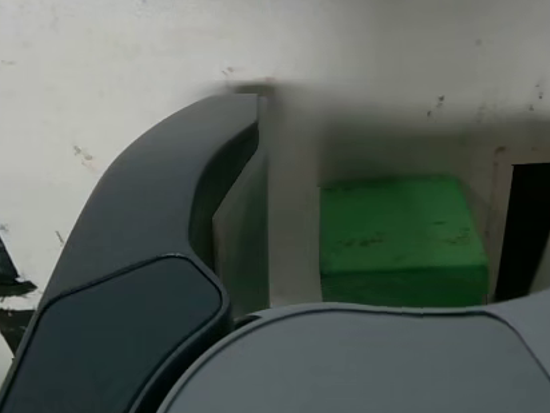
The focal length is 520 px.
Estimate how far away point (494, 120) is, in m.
0.136
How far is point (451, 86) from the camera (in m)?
0.133
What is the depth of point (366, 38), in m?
0.129
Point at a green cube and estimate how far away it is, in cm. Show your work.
Position in the image: (399, 238)
Edge pixels: (321, 241), (479, 241)
Size in pixels = 479 − 321 = 158 px
Actual size ≈ 3.7 cm
Distance from the camera = focal length × actual size / size in pixels = 520 × 3.7 / 158 = 12.2 cm
